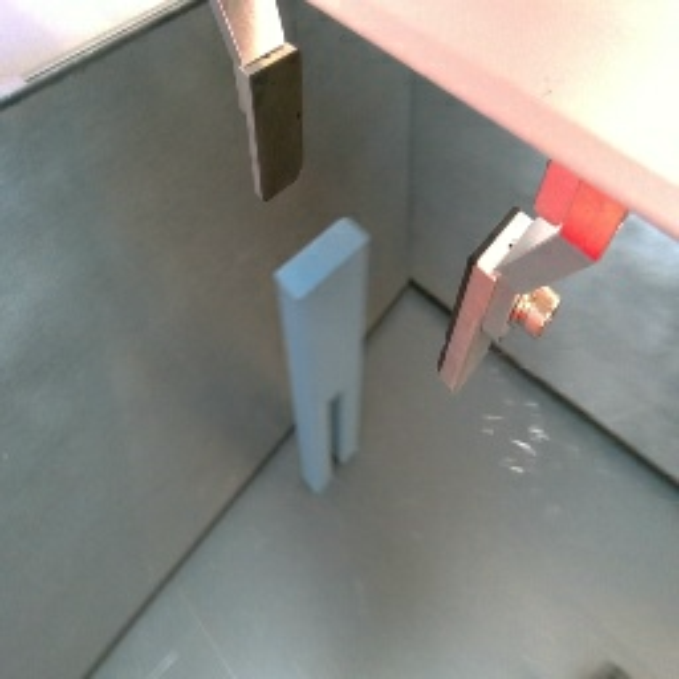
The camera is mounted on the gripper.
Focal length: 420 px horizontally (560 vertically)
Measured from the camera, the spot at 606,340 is 29cm away.
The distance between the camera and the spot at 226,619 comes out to 25cm.
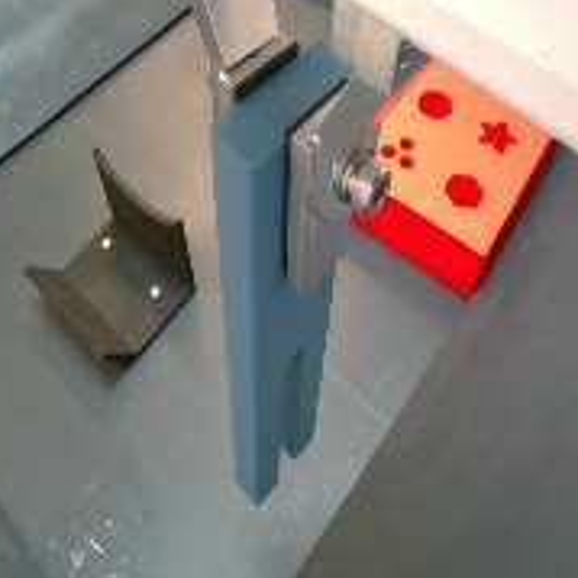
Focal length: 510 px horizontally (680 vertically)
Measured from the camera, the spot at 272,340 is 15cm away.
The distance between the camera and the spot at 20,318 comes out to 48cm.
